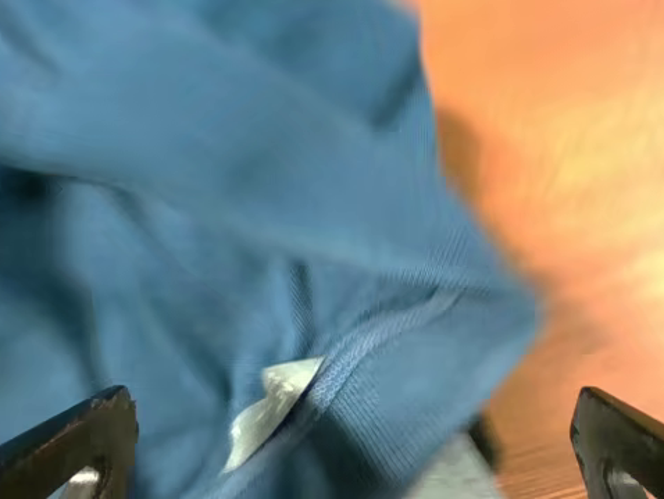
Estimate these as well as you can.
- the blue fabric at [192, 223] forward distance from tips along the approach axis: 6 cm.
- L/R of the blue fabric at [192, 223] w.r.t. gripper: Left.
